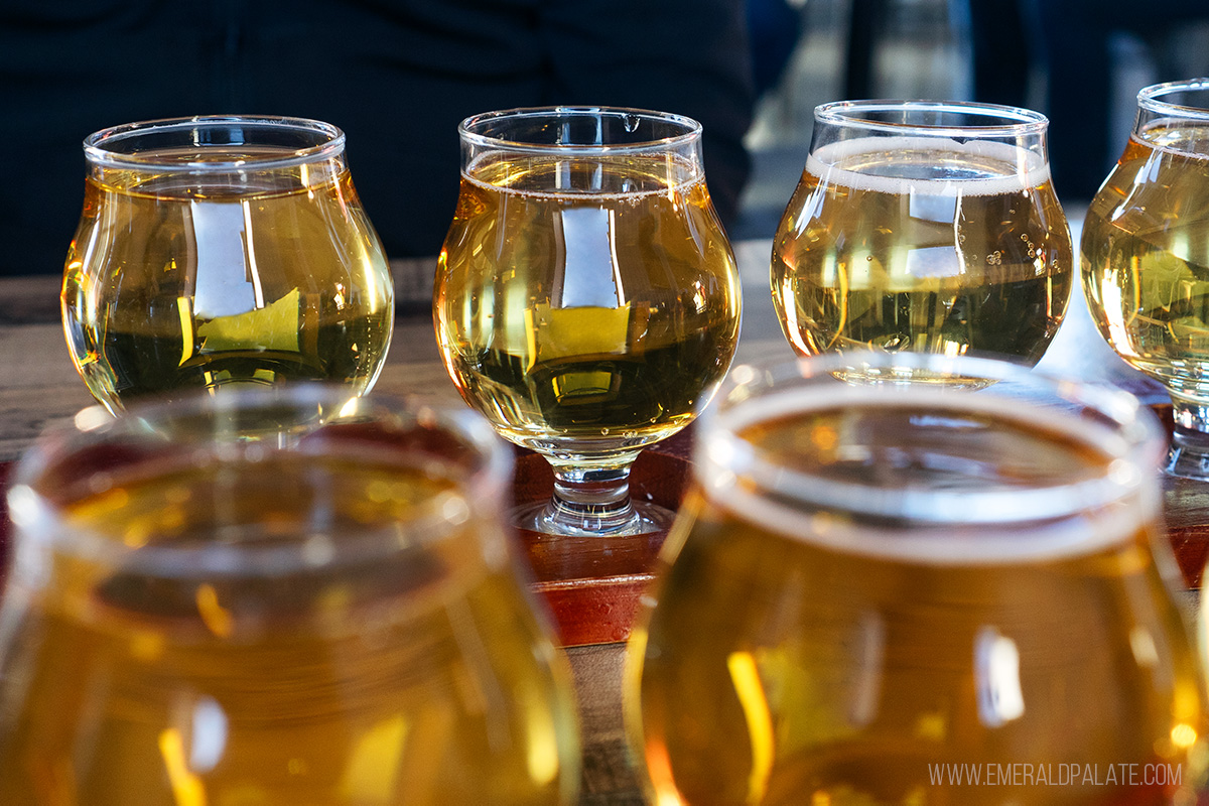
If you measured the glass foot base near (592, 520) with a tape, what would you get along its longest side (m)? Reply in plain English.
=> The object referred to as the glass foot base near (592, 520) is roughly 0.034 m long.
For a 0.12 m opening, is the stemmed snifter glass near (586, 295) narrow enough? Reply YES or NO.
=> YES.
The length of the white foam head on beer near (939, 187) is what (m)? Reply in plain English.
=> The overall length of the white foam head on beer near (939, 187) works out to 0.051 m.
How long is the glass rim near (242, 556) from one end to the other (m)? Reply in plain English.
=> In real life, the glass rim near (242, 556) is about 0.065 m long.
Work out whether the glass rim near (242, 556) or the stemmed snifter glass near (586, 295) is the more distant one. Reply in plain English.
=> Comparing the stemmed snifter glass near (586, 295) and the glass rim near (242, 556), the more distant object is the stemmed snifter glass.
